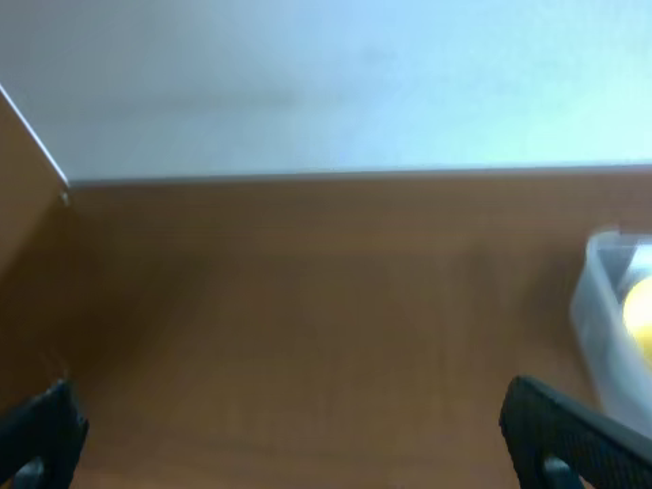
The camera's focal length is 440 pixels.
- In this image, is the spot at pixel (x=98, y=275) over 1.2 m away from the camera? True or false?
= False.
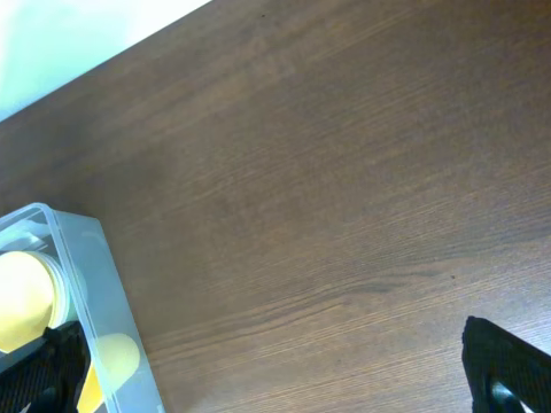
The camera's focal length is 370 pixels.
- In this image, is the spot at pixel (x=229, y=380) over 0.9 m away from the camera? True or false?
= False.
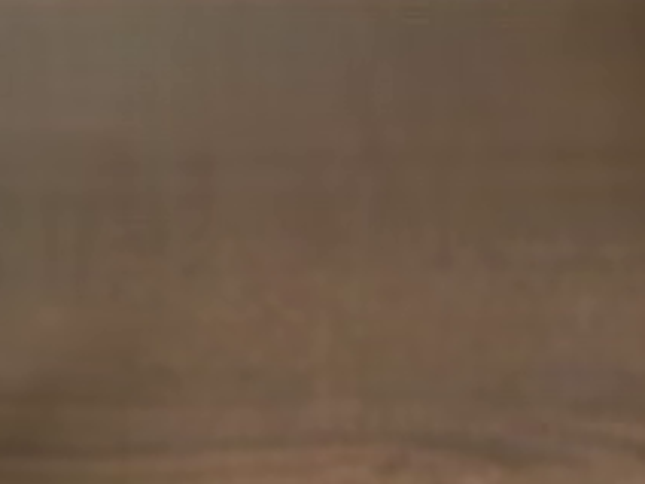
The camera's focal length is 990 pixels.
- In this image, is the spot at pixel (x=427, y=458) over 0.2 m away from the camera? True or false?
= True.
